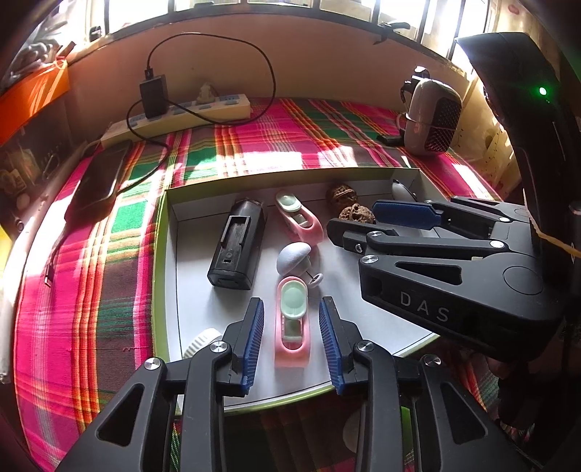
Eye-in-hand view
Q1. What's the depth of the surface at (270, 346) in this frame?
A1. About 4.8 in.

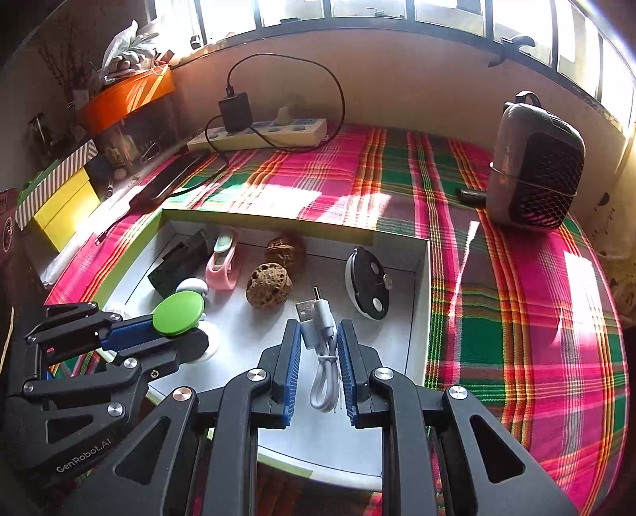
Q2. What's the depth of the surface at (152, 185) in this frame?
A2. About 12.1 in.

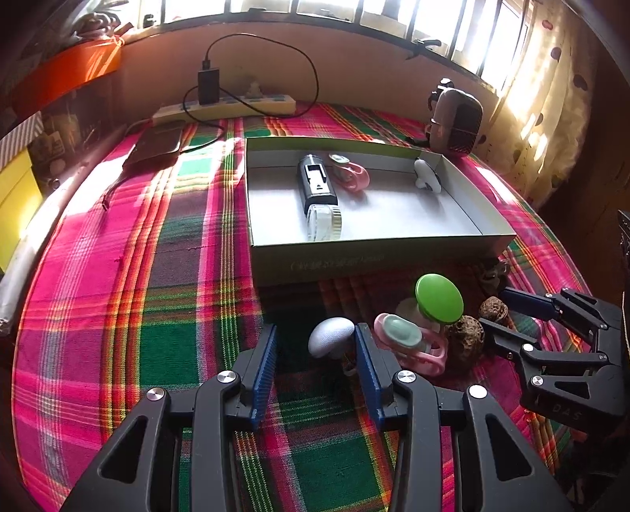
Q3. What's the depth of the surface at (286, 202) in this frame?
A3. About 7.9 in.

